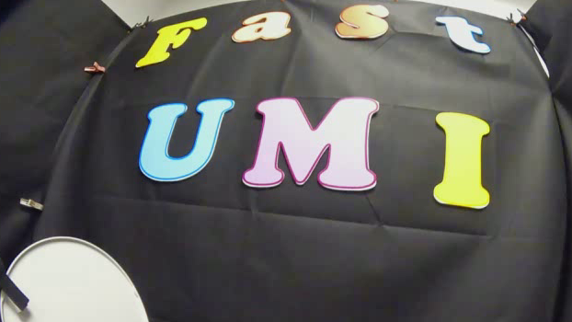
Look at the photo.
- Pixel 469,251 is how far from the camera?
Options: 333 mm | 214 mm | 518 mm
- 518 mm
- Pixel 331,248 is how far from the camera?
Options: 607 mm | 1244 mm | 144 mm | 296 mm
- 607 mm
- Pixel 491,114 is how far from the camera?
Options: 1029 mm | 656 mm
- 656 mm
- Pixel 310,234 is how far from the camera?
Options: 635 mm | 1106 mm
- 635 mm
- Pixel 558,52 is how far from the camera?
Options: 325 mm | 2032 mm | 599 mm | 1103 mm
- 599 mm
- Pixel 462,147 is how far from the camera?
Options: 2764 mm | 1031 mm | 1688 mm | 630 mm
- 630 mm
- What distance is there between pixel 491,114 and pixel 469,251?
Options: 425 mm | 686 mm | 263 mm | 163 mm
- 425 mm
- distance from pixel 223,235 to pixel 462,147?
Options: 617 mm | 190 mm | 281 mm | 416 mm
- 617 mm
